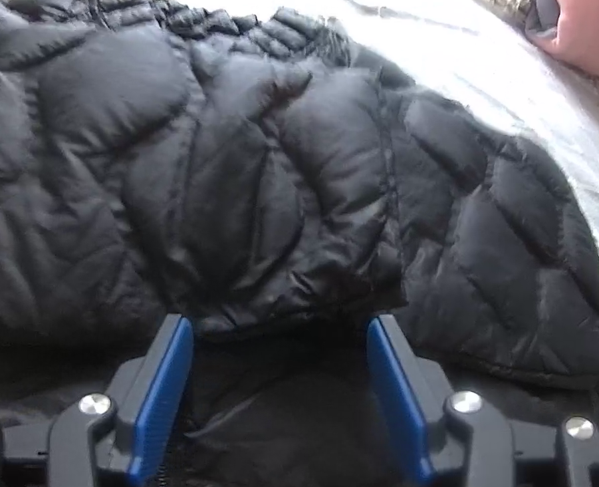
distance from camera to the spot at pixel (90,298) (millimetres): 113
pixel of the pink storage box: pink storage box not visible
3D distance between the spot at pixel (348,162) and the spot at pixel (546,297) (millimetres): 114
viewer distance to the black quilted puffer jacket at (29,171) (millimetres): 118
